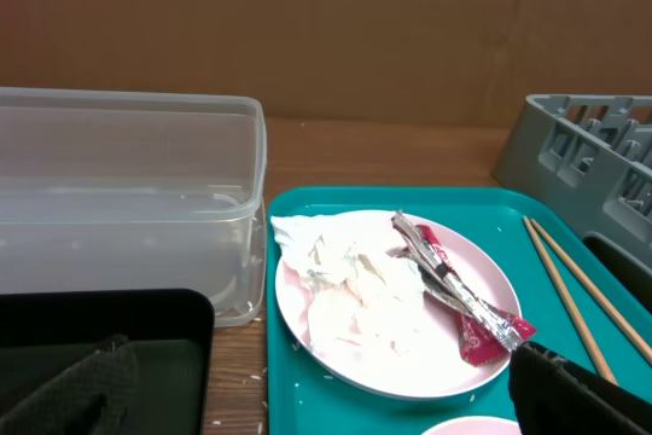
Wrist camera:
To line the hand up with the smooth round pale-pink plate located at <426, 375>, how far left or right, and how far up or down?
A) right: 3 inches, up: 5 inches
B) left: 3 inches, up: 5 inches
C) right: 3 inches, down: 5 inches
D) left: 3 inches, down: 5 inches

C) right: 3 inches, down: 5 inches

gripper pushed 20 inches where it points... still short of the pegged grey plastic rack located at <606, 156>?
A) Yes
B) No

B) No

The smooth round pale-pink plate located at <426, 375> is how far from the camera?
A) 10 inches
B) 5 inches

A) 10 inches

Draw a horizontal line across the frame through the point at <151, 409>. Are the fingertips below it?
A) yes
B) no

B) no

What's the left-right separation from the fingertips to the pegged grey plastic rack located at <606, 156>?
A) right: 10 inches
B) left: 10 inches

A) right: 10 inches

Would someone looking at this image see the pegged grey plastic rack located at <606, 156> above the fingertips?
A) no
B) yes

B) yes

